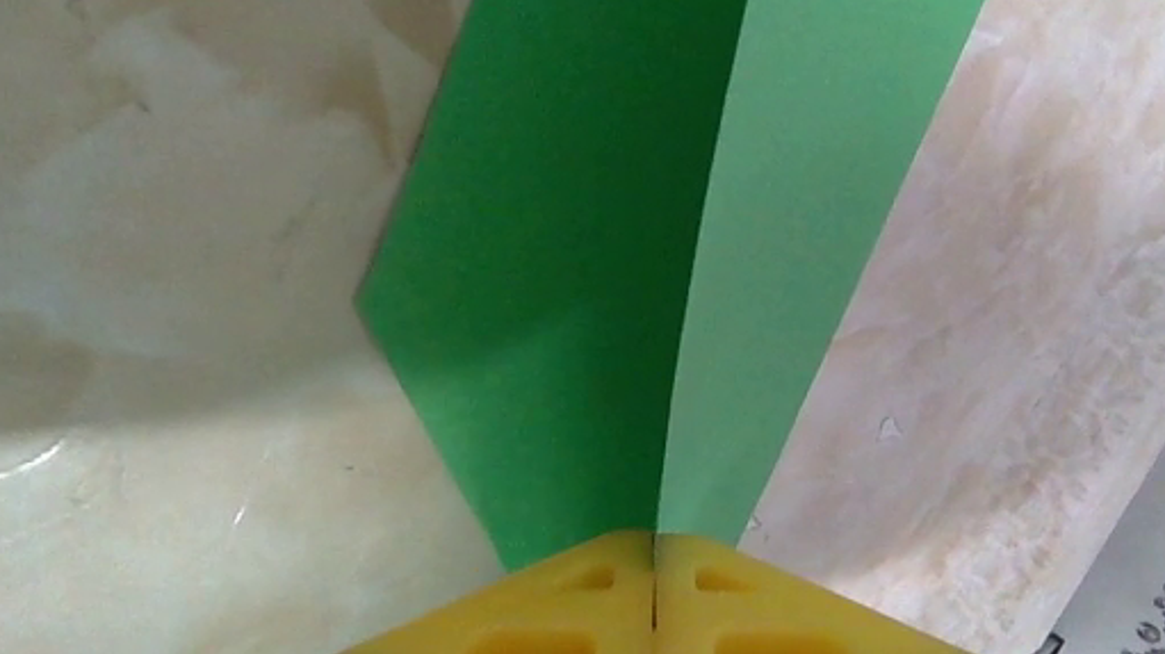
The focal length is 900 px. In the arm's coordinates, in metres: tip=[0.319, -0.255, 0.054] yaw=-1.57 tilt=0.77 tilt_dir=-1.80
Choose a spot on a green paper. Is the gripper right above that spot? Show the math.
Green paper: pixel (552, 333)
Going straight down, the gripper lands at: (547, 480)
Offset right in the image ≈ 0.005 m
Offset up in the image ≈ 0.018 m
Image right, in the arm's axes = (cos(yaw), sin(yaw)) = (cos(-1.57), sin(-1.57)) = (0.001, -1.000)
Image up, in the arm's axes = (-sin(yaw), cos(yaw)) = (1.000, 0.001)
Move = offset right · image right + offset up · image up = 0.005 · (0.001, -1.000) + 0.018 · (1.000, 0.001) = (0.018, -0.005) m
Goal = tip + move = (0.319, -0.255) + (0.018, -0.005) = (0.337, -0.260) m
Length of the move = √(0.018² + (-0.005)²) = 0.019 m
Lined up (within 0.02 m)? 0.019 < 0.02, so yes
